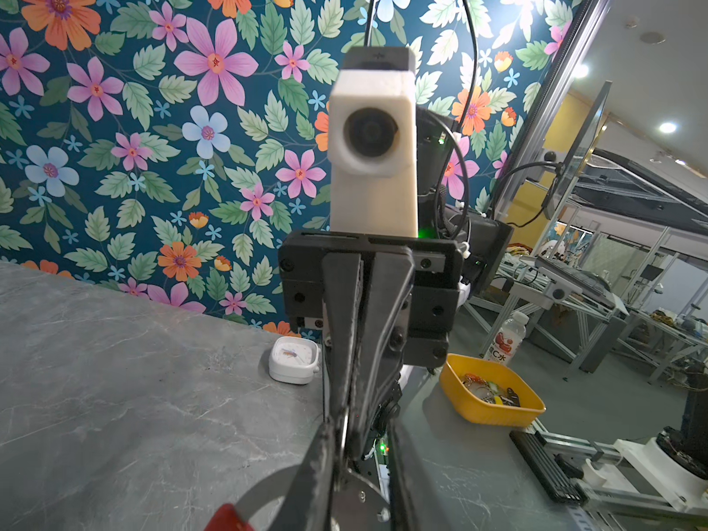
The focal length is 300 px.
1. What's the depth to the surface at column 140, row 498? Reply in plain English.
The distance between the lens and the surface at column 140, row 498 is 13.1 inches.
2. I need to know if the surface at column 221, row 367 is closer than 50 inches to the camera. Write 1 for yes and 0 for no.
1
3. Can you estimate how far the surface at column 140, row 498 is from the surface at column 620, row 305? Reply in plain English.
The surface at column 620, row 305 and the surface at column 140, row 498 sit about 31.9 inches from each other.
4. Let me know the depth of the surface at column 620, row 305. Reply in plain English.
The estimated depth of the surface at column 620, row 305 from the camera is 22.1 inches.
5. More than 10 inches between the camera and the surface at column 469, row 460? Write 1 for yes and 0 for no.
1
